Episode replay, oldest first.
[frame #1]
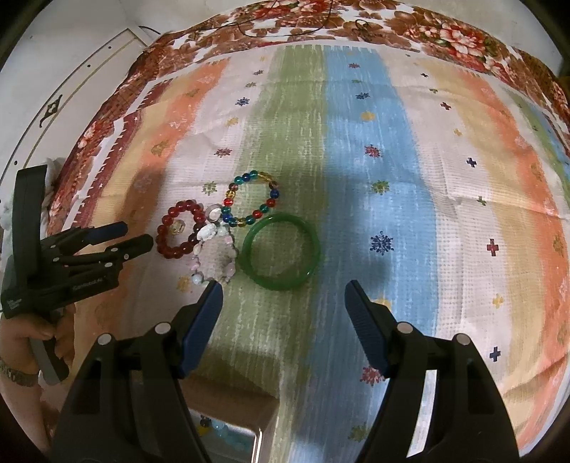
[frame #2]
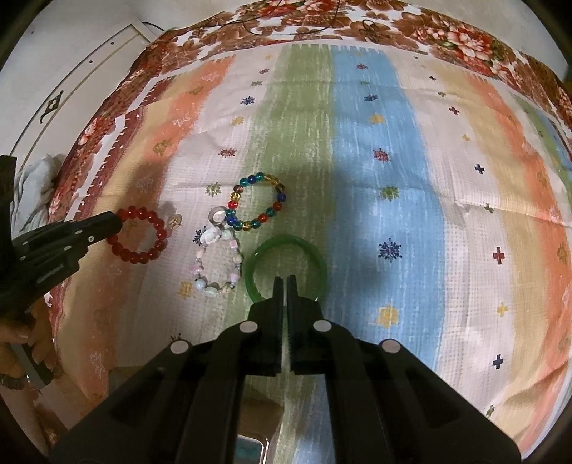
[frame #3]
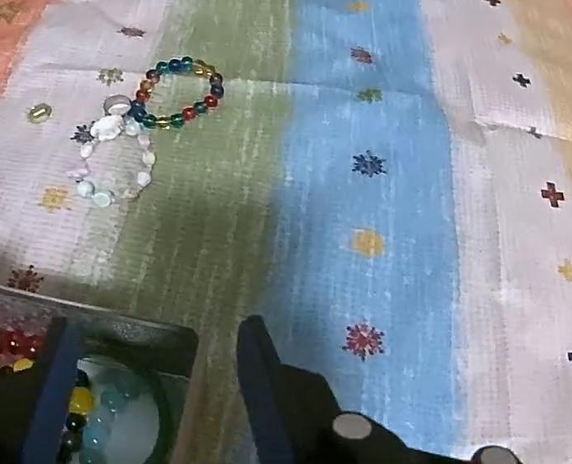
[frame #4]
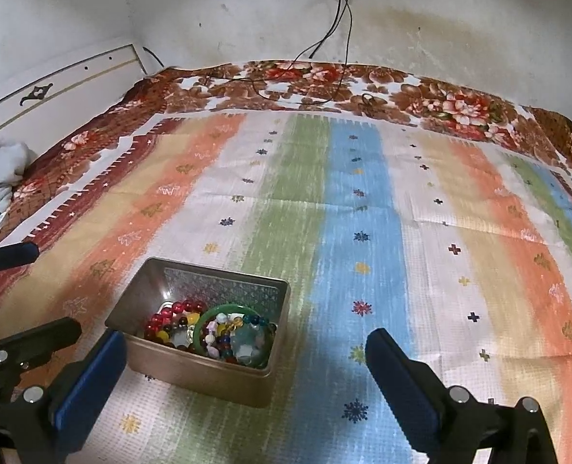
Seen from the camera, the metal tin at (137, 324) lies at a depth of 25 cm.
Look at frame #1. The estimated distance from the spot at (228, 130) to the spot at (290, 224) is 18 cm.
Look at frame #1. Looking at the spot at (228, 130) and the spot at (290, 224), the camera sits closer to the spot at (290, 224).
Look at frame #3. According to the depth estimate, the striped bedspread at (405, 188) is 32 cm from the camera.
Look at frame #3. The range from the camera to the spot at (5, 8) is 39 cm.
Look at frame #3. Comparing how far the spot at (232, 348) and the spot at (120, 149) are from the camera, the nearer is the spot at (232, 348).
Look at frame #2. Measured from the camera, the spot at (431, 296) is 16 cm away.
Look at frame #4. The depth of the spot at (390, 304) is 31 cm.
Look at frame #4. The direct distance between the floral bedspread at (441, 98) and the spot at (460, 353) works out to 90 cm.
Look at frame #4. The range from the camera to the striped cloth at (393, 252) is 37 cm.
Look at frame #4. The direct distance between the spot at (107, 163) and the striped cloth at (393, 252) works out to 63 cm.
